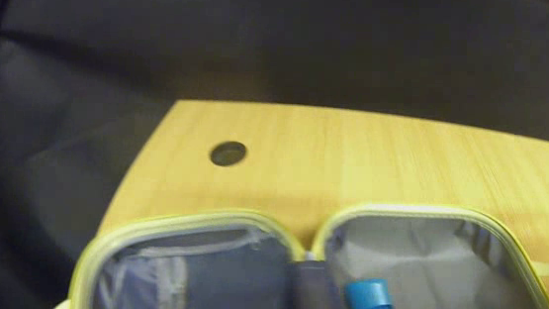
### Which object lies further away from the lens, the wooden bench at [404, 151] or the spot at [351, 16]?
wooden bench at [404, 151]

### If I drew a straight line from the wooden bench at [404, 151] to the spot at [351, 16], how long would it be? (Unit: millimetres)
275

### Tell me which of the spot at [545, 51] and the spot at [456, 172] sits nearer to the lens.
spot at [545, 51]

### If I'm looking through this camera, how far away is the spot at [473, 168]? (Unit: millimetres)
471

### Give an estimate of the distance between the spot at [380, 240] and the spot at [473, 168]. (Unit: millimetres)
281

### Depth reading at the spot at [380, 240]? (Unit: millimetres)
330

